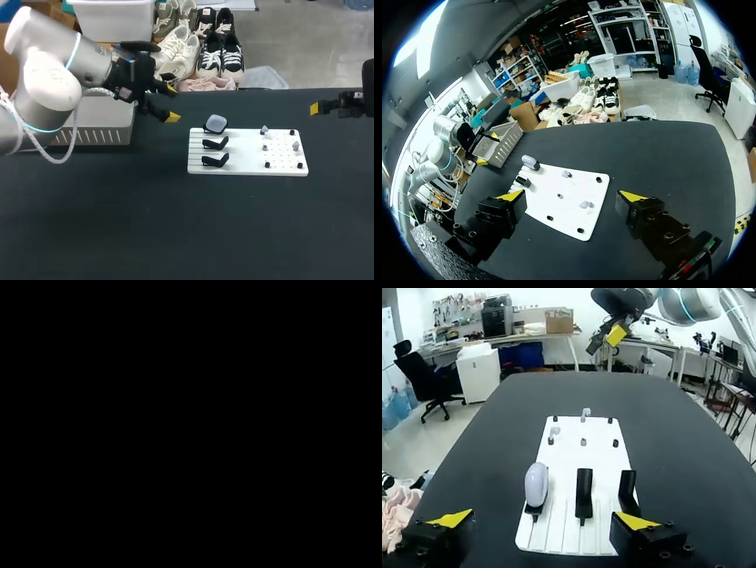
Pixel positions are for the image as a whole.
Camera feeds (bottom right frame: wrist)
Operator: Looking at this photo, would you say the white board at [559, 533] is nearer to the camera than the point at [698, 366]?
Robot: yes
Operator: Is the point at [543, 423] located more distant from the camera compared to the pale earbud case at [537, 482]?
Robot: yes
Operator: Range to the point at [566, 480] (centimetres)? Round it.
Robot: Depth: 28 cm.
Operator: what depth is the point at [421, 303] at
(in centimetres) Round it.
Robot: It's 226 cm away.
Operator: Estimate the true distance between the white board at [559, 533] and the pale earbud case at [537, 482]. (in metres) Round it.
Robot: I'd say 0.07 m.
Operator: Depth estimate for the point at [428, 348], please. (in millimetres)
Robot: 2253 mm, roughly.
